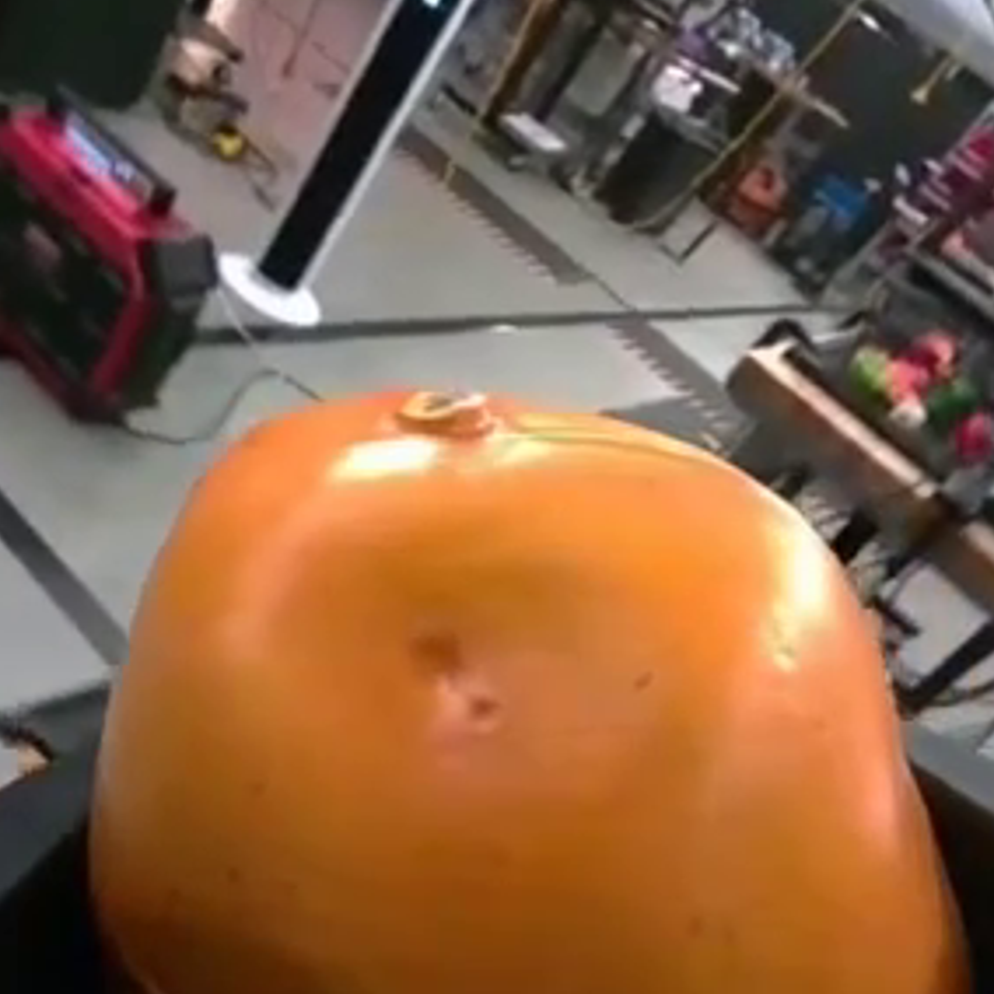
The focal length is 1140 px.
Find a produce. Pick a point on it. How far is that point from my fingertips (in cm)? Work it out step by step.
Where the fingertips would meet: pixel (521, 777), depth: about 11.0 cm
Produce: pixel (523, 901), depth: about 6.6 cm
Forward = object depth - fingertip depth = 6.6 - 11.0 = -4.4 cm
Right of the fingertips: about -0.4 cm
Down from the fingertips: about 0.0 cm
Distance = sqrt(forward^2 + right^2 + down^2) = sqrt((-4.4)^2 + (-0.4)^2 + 0.0^2) = 4.4 cm
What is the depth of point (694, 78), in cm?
493.6
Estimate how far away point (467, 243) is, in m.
4.223
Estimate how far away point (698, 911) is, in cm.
6.6
